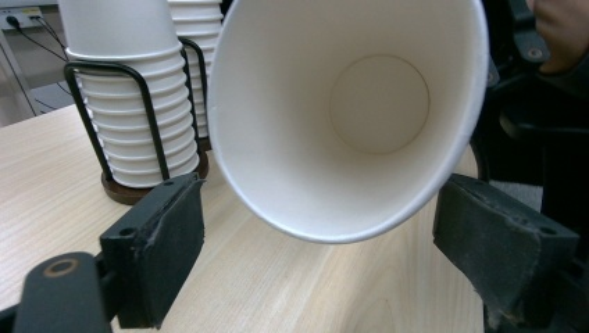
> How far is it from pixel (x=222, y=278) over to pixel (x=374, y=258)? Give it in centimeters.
11.8
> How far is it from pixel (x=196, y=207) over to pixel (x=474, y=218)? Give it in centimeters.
7.7
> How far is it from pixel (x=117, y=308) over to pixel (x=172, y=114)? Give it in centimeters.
22.7
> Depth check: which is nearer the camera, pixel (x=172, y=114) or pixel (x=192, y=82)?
pixel (x=172, y=114)
